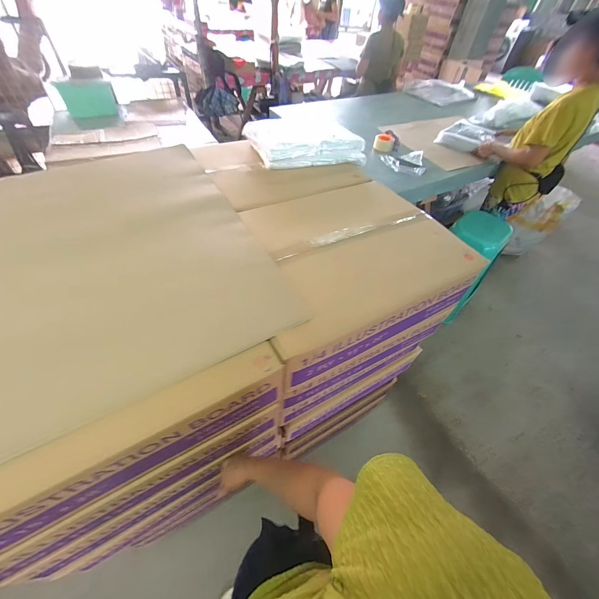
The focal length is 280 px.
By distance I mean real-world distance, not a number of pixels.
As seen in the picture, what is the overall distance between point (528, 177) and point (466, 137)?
449 millimetres

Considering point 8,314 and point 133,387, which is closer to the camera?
point 8,314

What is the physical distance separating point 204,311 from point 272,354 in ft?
1.157

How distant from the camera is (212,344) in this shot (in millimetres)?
720

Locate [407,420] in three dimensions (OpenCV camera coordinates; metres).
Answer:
(0.672, 0.752, 1.729)

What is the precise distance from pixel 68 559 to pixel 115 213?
73.1cm

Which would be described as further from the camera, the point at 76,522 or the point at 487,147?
the point at 487,147

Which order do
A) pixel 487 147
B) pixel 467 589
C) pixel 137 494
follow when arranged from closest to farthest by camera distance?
pixel 467 589 < pixel 137 494 < pixel 487 147

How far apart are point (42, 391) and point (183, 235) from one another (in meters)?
0.434

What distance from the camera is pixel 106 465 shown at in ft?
1.185

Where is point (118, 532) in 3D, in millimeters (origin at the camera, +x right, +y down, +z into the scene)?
(-384, 494, 590)

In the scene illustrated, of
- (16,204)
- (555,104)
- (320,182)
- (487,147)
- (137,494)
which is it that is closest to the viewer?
(137,494)

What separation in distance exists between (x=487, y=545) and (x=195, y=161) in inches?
38.20

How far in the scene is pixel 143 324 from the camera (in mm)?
691

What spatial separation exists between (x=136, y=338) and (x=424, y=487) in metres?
0.698

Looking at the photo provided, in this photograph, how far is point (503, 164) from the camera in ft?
5.551

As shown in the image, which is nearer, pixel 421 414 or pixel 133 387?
pixel 133 387

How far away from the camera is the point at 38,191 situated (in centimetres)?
62.2

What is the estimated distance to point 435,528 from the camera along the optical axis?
15.4 cm

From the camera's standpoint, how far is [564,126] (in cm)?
130.8

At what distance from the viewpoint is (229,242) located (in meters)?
0.658

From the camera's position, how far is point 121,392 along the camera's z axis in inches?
25.75

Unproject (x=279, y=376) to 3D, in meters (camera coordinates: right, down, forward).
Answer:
(-0.032, 0.125, 0.450)
